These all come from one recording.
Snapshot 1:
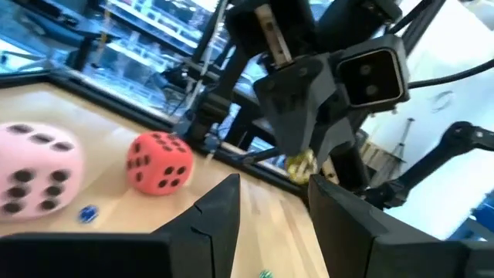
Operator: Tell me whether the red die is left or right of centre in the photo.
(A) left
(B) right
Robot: A
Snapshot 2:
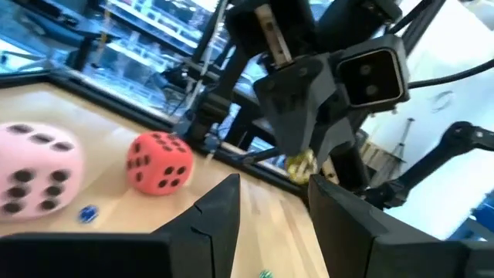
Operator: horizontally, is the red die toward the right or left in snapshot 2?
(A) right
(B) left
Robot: B
